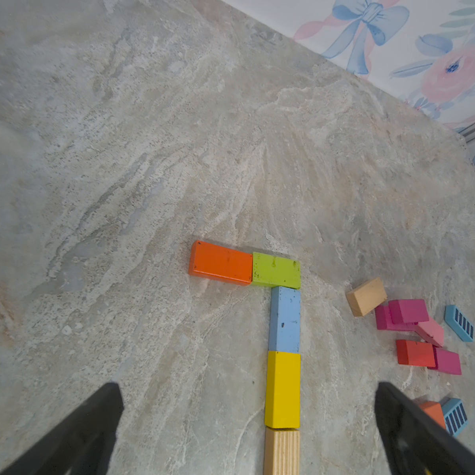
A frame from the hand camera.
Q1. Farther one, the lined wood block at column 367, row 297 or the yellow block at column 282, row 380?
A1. lined wood block

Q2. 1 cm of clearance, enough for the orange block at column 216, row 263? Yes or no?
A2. No.

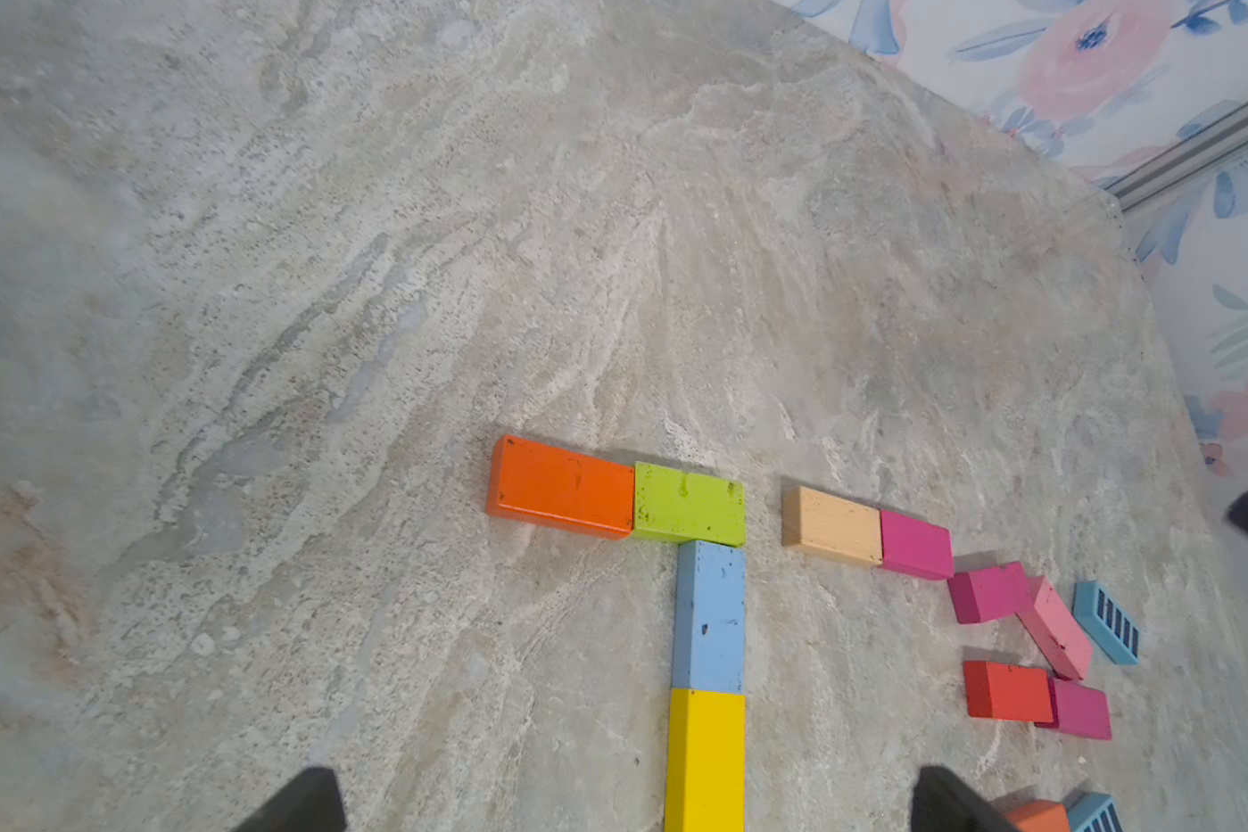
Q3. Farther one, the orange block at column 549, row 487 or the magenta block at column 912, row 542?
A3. magenta block

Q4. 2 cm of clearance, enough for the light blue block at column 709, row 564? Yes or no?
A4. No.

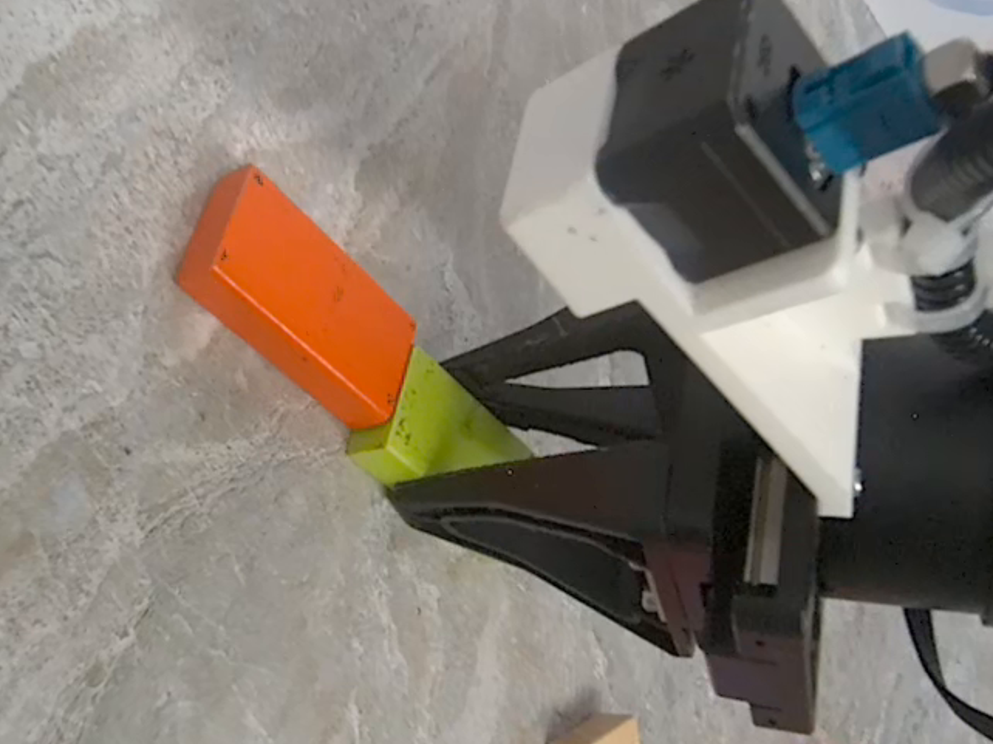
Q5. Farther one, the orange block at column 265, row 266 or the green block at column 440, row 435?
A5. green block

